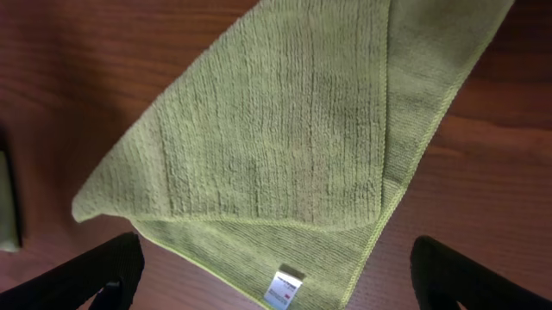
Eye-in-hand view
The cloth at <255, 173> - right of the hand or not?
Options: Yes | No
No
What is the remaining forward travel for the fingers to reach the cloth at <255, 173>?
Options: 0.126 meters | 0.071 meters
0.126 meters
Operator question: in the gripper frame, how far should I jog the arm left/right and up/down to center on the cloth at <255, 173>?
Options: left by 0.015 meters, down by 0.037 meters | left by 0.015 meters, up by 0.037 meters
left by 0.015 meters, down by 0.037 meters
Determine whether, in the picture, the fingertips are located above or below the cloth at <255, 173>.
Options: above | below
below
